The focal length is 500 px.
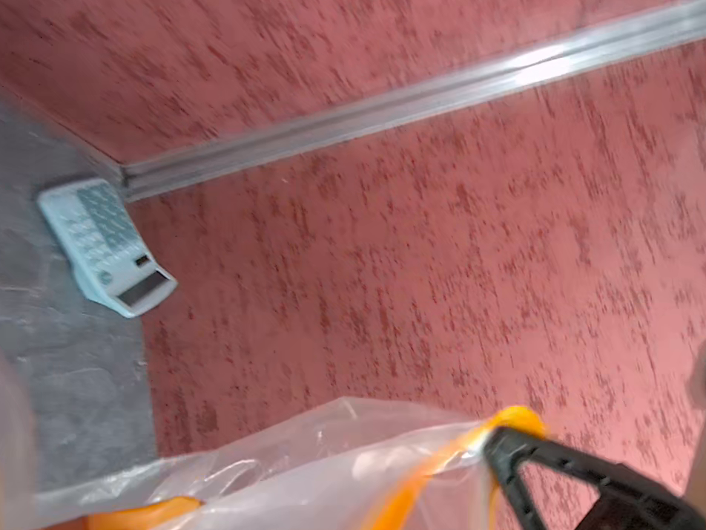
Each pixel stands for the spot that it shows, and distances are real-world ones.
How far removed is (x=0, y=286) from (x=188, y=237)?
290 millimetres

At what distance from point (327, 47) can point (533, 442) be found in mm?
534

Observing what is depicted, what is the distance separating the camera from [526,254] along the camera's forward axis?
0.656 meters

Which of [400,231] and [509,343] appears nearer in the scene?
[509,343]

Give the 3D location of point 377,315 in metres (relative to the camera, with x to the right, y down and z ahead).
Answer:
(0.037, 0.066, 0.685)

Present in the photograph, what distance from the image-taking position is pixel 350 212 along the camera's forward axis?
729mm

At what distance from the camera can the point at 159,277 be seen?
2.261 feet

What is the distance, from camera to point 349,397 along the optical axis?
66.7 centimetres

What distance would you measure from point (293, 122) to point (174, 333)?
1.069 ft

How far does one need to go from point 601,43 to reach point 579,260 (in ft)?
0.918

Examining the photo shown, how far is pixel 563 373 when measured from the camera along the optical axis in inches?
23.96

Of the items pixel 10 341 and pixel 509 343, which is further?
pixel 509 343

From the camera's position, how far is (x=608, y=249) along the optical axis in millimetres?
631

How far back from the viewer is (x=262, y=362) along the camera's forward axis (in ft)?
2.327

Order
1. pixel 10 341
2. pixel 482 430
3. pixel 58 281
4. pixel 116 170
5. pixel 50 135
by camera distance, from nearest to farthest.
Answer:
pixel 482 430
pixel 10 341
pixel 58 281
pixel 50 135
pixel 116 170

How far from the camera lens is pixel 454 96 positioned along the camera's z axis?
71.7 centimetres

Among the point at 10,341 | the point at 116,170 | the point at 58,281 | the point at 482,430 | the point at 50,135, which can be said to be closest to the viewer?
the point at 482,430

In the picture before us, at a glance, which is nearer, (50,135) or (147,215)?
(50,135)

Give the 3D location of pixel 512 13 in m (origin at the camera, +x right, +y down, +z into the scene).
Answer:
(0.197, -0.282, 0.621)

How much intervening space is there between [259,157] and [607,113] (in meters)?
0.494

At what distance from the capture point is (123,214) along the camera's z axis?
2.255 feet

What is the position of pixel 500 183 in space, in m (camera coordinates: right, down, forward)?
(0.206, -0.104, 0.687)

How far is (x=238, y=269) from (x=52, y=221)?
0.748ft
